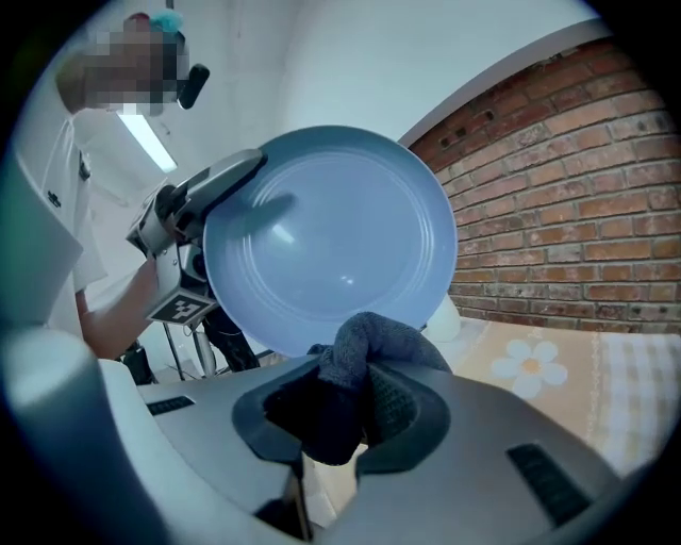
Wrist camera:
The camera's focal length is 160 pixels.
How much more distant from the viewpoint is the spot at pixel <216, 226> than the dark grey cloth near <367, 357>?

0.040 metres.

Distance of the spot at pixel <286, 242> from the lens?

0.173 metres.

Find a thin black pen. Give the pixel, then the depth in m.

I can't see the thin black pen here.

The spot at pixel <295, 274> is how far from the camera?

0.175 metres.

